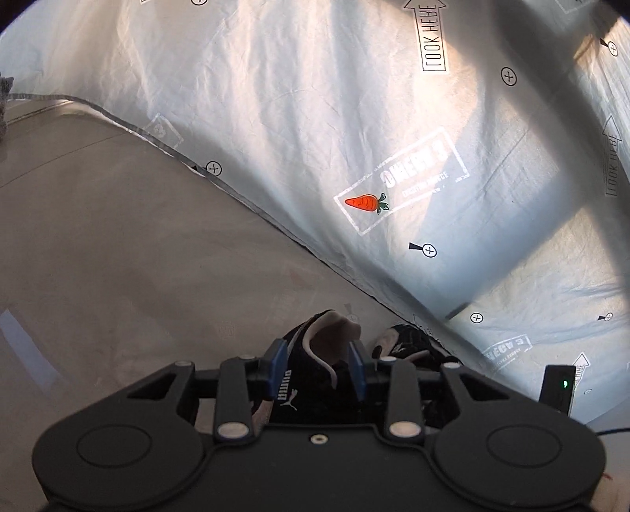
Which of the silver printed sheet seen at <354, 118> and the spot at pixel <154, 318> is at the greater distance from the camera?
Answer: silver printed sheet seen at <354, 118>
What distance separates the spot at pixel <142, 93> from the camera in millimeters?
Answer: 375
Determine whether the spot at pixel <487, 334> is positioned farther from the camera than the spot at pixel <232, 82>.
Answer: yes
